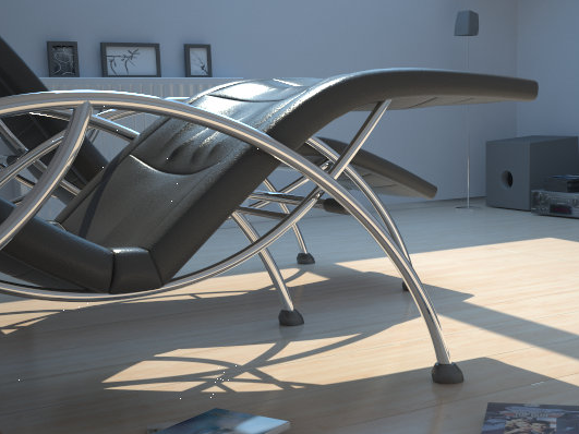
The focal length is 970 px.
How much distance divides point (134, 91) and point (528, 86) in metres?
2.99

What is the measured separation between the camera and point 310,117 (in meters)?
2.02

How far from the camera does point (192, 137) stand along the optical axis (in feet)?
7.64

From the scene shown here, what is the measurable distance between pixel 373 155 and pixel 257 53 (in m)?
2.31

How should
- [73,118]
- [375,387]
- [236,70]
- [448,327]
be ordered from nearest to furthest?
[73,118] < [375,387] < [448,327] < [236,70]

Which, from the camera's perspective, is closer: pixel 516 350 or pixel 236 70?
pixel 516 350

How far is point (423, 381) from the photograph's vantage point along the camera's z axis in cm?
222

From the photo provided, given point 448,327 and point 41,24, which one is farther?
point 41,24

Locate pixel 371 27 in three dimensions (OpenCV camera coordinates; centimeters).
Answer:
(49, -111, 577)

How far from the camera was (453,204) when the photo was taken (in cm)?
618

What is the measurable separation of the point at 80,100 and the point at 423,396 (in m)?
0.96

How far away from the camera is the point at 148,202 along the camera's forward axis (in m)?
2.19

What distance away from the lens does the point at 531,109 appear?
6240 millimetres

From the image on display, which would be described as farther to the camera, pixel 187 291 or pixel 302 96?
pixel 187 291

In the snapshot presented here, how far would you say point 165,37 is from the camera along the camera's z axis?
518cm

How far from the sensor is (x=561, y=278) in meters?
3.46

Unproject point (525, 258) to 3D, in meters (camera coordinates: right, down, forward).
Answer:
(0.97, 0.17, 3.94)

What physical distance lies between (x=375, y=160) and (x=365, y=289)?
46 centimetres

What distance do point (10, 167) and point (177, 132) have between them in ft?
1.74

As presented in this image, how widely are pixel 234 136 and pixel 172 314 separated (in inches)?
50.6

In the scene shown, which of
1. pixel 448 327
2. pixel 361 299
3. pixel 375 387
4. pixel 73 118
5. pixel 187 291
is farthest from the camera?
pixel 187 291

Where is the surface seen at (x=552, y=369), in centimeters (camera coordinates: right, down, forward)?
(63, 37, 227)

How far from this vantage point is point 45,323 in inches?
119
